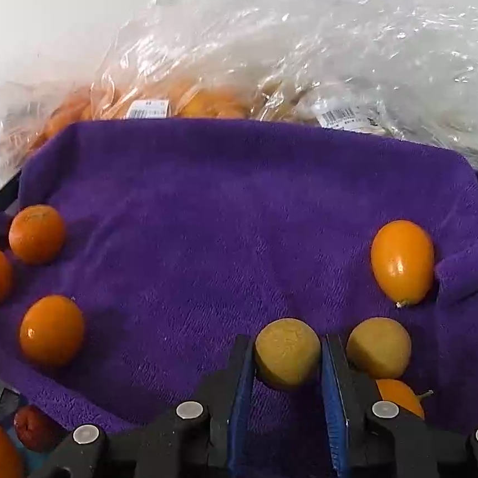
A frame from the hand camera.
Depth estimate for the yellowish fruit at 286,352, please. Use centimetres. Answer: ~10.9 cm
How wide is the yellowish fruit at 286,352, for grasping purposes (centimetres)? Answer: ~2.2 cm
